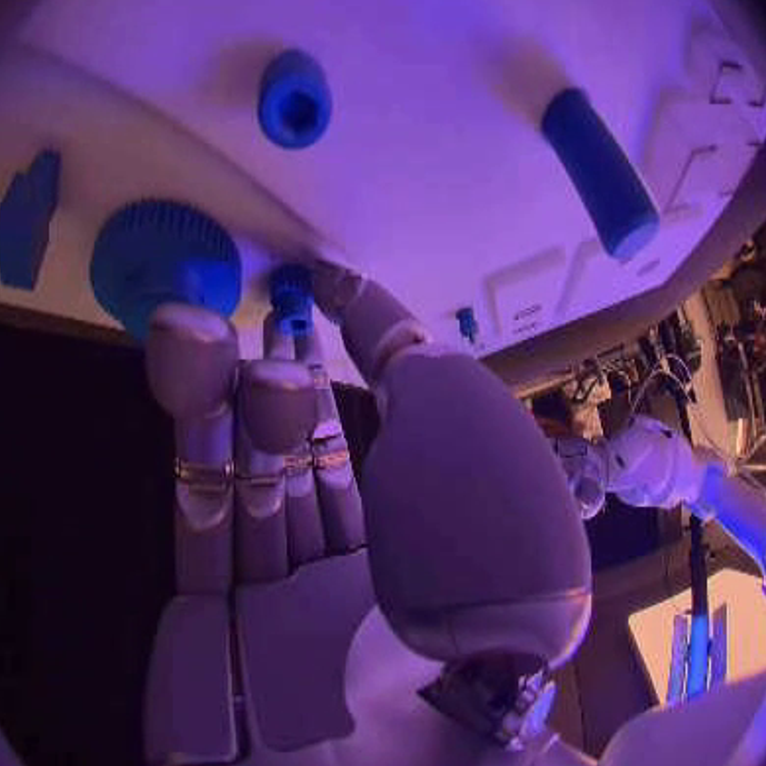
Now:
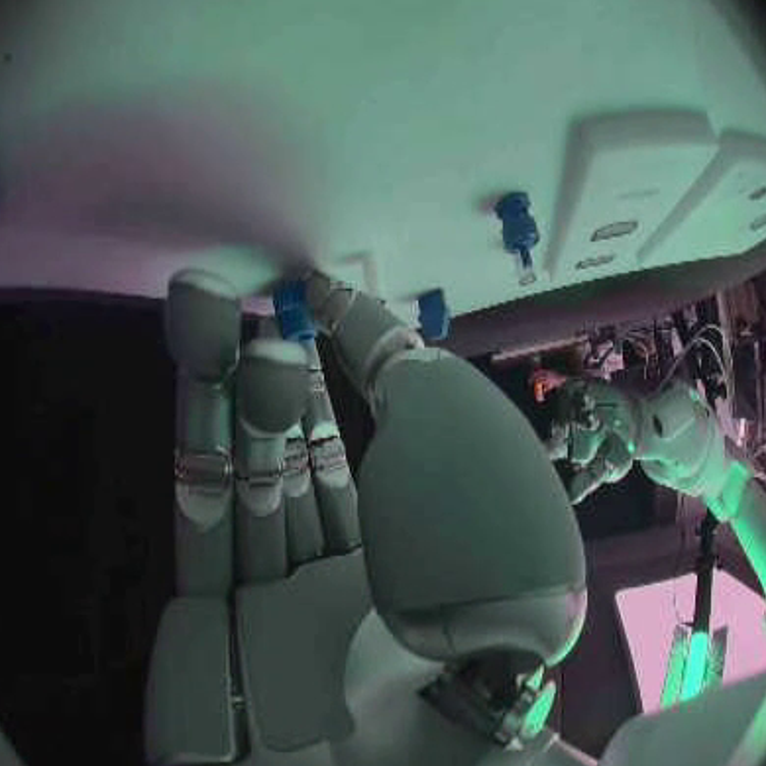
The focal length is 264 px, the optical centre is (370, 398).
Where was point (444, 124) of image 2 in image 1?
[427, 292]
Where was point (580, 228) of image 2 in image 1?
[506, 315]
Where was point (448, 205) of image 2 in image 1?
[431, 318]
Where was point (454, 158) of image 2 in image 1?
[432, 301]
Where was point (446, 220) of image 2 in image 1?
[430, 324]
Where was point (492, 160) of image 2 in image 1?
[449, 298]
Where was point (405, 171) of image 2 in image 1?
[410, 309]
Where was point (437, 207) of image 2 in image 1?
[425, 319]
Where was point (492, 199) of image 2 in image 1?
[453, 311]
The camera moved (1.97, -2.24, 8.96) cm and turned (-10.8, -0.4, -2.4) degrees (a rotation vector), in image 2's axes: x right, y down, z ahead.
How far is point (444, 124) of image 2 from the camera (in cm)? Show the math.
In image 1: (427, 292)
Lens distortion: too large to triangulate
Depth ≈ 5.1 cm
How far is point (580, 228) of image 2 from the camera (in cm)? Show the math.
In image 1: (506, 315)
Lens distortion: too large to triangulate
Depth ≈ 8.3 cm
